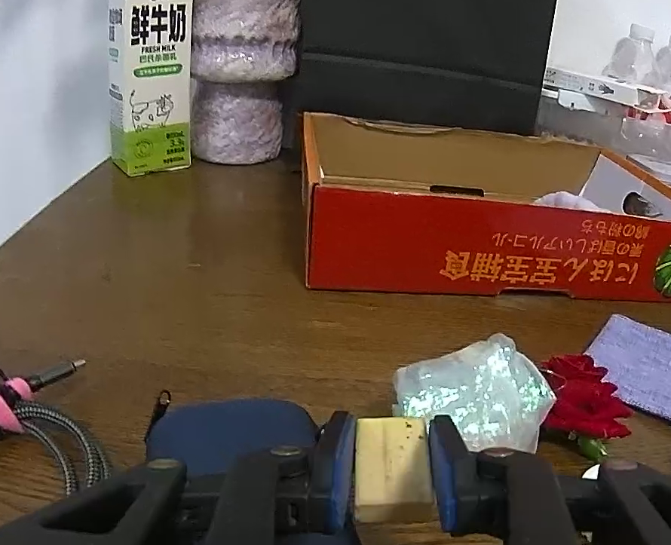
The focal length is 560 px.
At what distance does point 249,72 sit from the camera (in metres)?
0.55

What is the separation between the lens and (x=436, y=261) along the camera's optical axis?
1.189 feet

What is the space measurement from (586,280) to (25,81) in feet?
2.44

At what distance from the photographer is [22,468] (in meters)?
0.21

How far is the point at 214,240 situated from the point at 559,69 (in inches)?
16.24

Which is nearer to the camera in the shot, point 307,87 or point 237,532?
point 237,532

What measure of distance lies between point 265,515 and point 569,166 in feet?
1.91

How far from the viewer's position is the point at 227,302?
0.35 meters

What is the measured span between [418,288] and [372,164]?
226 millimetres

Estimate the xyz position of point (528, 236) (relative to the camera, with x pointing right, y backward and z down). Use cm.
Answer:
(12.7, -35.6, -2.5)

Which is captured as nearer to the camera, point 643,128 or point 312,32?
point 312,32

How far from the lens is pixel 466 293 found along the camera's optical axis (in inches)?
14.82

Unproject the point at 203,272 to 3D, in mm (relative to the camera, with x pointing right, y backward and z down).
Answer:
(-92, -385, 0)

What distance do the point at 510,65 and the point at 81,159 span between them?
1.883 ft

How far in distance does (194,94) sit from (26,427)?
462 millimetres

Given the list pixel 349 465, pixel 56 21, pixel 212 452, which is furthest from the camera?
pixel 56 21

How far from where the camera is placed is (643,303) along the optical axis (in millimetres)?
391

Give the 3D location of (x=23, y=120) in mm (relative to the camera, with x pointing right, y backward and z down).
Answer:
(-452, -700, -218)

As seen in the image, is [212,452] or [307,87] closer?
[212,452]

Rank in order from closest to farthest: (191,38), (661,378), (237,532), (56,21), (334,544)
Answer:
1. (237,532)
2. (334,544)
3. (661,378)
4. (191,38)
5. (56,21)

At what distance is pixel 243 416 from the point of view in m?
0.22

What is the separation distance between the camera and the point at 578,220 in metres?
0.35

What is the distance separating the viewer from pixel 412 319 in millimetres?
348
